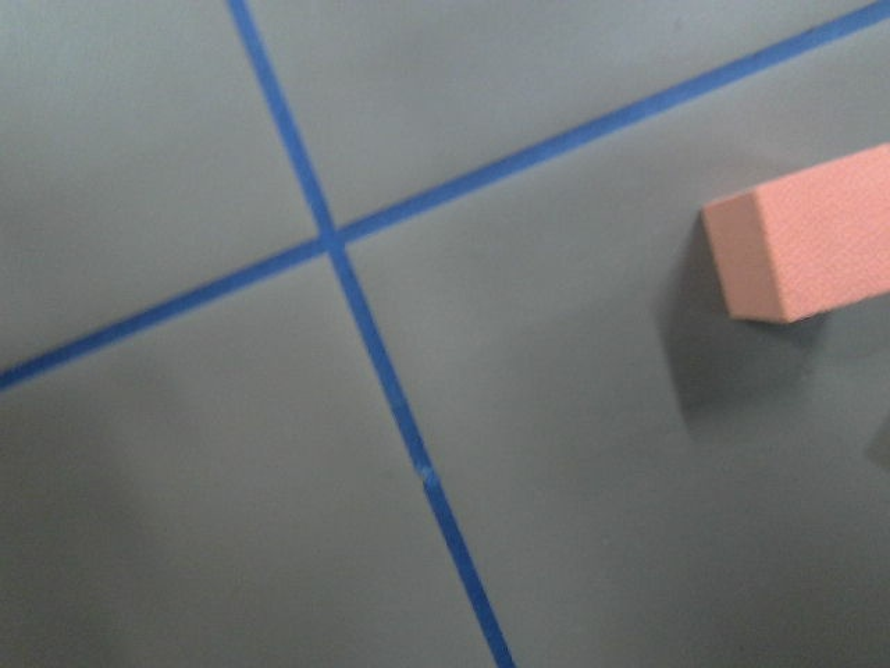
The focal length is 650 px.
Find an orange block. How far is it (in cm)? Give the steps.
Location: (798, 242)
Edge pixels: (792, 174), (834, 308)
Span in pixels = √((834 - 792)² + (308 - 174)²) = 140 px
Real span ≈ 5.9 cm
Depth = focal length × real span / span in pixels = 650 × 5.9 / 140 = 27.4 cm
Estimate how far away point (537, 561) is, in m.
0.35
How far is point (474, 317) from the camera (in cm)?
34.0
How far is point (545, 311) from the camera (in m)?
0.34
